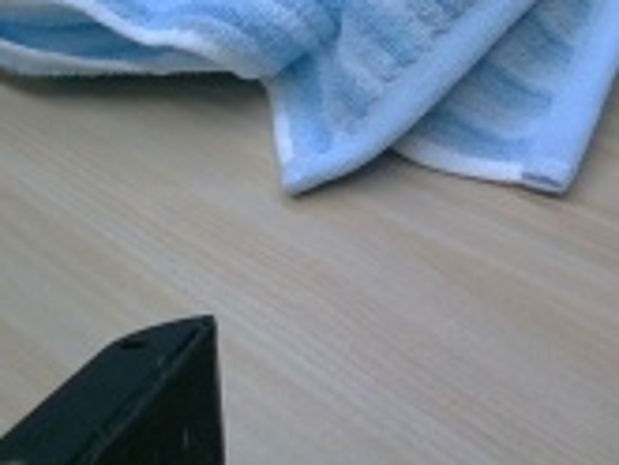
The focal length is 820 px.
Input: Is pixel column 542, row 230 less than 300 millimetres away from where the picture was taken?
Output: yes
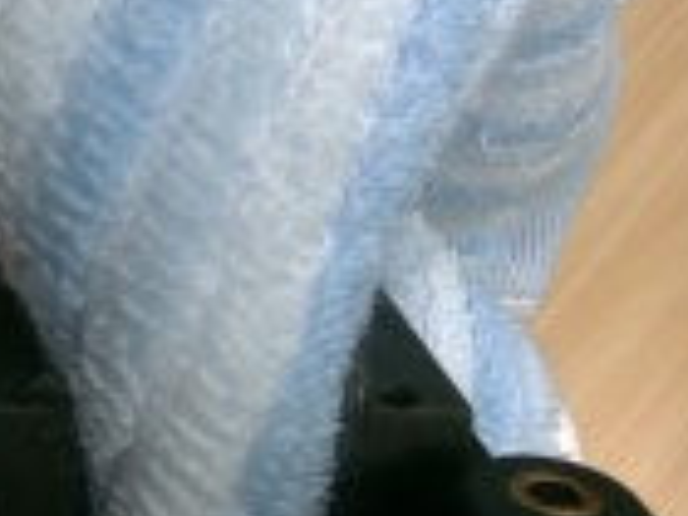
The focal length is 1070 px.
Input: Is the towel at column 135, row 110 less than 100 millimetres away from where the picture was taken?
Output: yes
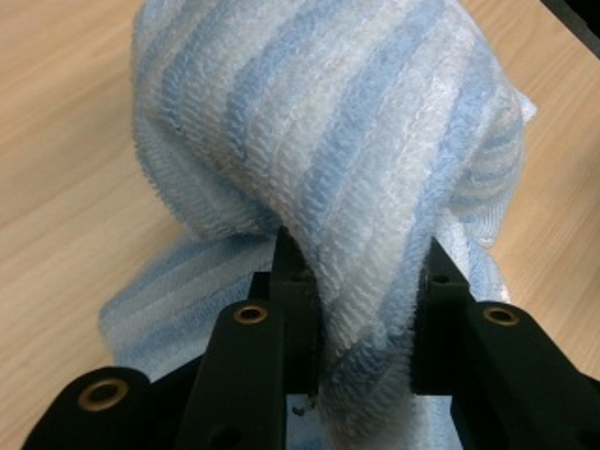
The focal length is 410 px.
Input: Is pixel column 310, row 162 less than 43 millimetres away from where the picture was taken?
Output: no
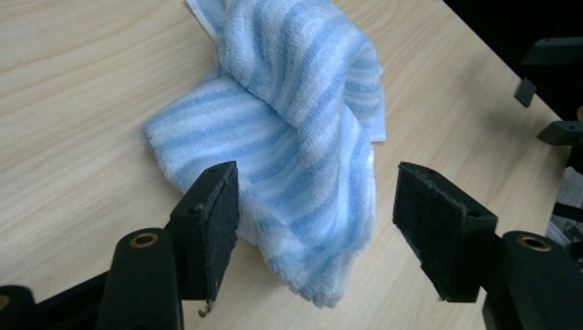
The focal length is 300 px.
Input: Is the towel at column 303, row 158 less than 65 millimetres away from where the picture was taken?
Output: no
